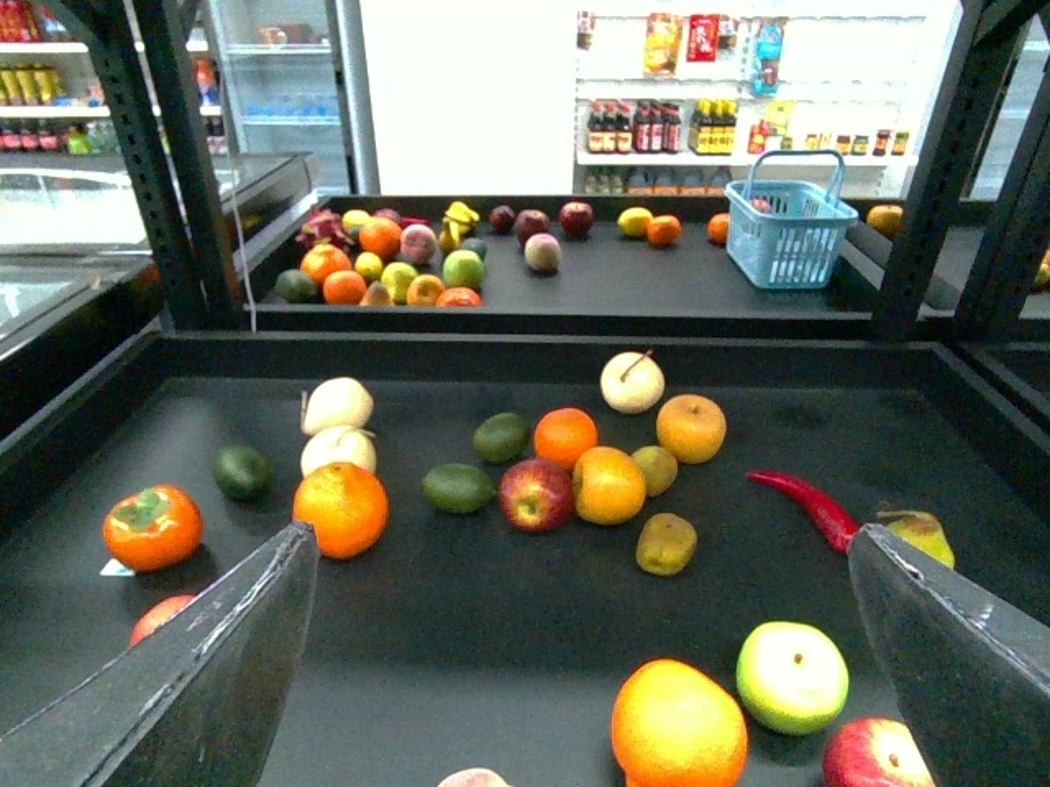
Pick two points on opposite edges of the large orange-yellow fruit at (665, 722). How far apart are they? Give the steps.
Actual size ≈ 9.3 cm
Edge pixels: (611, 722), (745, 722)
Size in the image = 745 - 611 = 134 px
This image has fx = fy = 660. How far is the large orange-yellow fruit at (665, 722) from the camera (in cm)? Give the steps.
Depth = focal length * actual size / size in the image = 660 * 9.3 / 134 = 45.8 cm
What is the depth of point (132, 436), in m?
0.873
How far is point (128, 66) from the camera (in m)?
0.797
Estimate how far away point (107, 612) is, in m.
0.622
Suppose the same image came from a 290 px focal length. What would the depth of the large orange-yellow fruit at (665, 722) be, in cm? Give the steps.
Depth = focal length * actual size / size in the image = 290 * 9.3 / 134 = 20.1 cm
